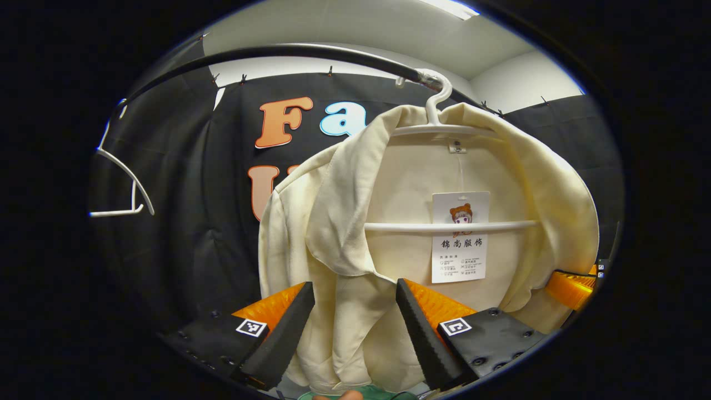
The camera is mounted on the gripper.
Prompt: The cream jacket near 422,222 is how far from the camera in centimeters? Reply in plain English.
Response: Approximately 13.9 cm.

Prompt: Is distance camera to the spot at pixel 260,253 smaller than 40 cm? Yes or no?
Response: yes

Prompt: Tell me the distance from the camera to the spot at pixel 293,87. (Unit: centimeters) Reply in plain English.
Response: Close to 75.3 cm.

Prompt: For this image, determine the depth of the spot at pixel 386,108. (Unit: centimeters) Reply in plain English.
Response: That's 78.5 cm.

